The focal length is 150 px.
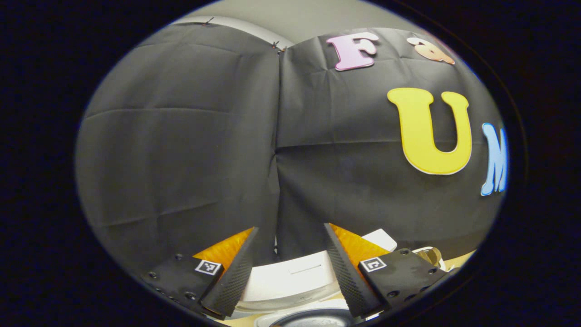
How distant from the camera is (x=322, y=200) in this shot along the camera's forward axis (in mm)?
556

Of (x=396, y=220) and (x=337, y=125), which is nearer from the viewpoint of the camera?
(x=396, y=220)

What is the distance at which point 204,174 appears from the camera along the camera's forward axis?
45.4 centimetres

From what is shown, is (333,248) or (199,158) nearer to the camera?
(333,248)

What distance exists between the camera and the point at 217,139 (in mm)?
490

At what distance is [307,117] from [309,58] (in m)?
0.447

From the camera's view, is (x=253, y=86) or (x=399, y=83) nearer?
(x=399, y=83)

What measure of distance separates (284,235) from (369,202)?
49.4 centimetres

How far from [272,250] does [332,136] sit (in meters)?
0.719

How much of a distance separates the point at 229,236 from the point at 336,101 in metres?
0.776

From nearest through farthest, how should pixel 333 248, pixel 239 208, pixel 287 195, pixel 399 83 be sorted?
pixel 333 248 < pixel 399 83 < pixel 239 208 < pixel 287 195

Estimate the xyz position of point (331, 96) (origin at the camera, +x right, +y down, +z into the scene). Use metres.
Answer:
(0.167, -0.332, 0.539)

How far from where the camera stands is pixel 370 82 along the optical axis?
41.6 cm

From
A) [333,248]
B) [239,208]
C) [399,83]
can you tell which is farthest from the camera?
[239,208]

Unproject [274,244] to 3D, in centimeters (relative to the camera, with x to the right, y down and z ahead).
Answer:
(-9.7, 49.1, 68.2)

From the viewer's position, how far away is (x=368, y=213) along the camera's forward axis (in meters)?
0.439

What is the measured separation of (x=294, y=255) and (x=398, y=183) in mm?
661

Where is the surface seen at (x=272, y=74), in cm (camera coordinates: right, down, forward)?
(-11.9, -61.2, 70.1)

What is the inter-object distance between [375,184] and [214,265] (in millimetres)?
498

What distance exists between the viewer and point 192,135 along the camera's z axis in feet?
1.360

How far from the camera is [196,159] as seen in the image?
43.1 centimetres

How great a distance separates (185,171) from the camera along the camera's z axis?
39.9 centimetres

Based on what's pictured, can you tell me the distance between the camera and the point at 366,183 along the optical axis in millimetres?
453
